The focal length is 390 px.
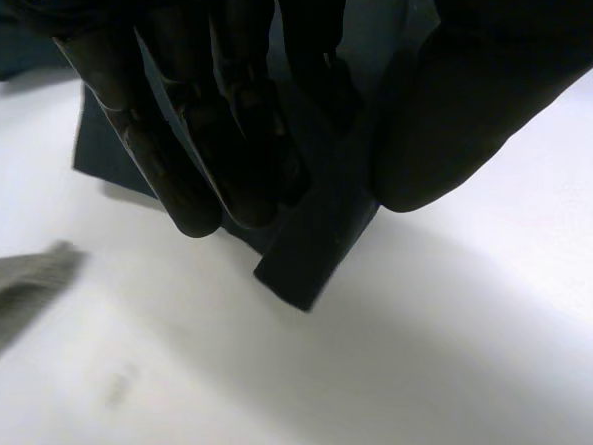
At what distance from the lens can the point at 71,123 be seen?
1.104 ft

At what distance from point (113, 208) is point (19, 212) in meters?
0.104

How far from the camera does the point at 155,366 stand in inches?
8.65

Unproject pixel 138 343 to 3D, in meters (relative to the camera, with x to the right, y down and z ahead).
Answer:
(-0.092, 0.071, 0.227)

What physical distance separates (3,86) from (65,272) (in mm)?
259

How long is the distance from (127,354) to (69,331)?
0.154ft

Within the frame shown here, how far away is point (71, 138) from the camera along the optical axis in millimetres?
328

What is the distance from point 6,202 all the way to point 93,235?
0.390ft

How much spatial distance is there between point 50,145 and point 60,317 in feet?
0.537

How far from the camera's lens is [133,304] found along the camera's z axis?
0.237 m

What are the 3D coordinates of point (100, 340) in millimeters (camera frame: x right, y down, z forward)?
(-119, 72, 235)

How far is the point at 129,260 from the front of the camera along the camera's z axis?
251 millimetres

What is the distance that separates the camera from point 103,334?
0.236m

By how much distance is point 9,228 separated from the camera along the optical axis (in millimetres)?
313

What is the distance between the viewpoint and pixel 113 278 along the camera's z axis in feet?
0.816

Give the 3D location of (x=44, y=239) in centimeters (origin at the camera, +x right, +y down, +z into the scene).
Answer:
(-18.8, 1.3, 29.1)

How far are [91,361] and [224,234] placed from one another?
0.110 m

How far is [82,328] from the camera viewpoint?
9.50 inches
